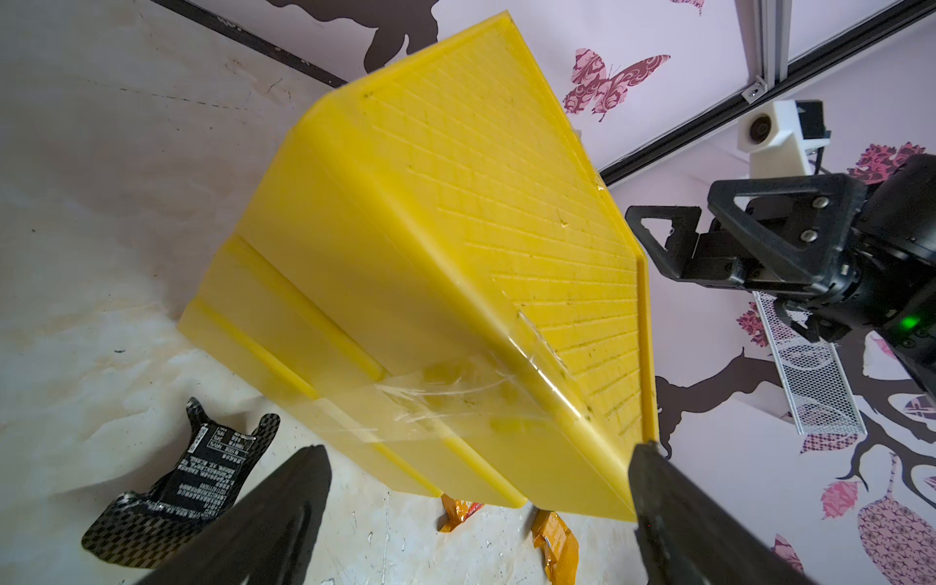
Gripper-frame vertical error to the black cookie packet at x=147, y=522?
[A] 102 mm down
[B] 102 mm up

[A] 102 mm down

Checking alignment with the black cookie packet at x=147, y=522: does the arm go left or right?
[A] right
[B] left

[B] left

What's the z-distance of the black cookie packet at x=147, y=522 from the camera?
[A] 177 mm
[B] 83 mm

[A] 177 mm

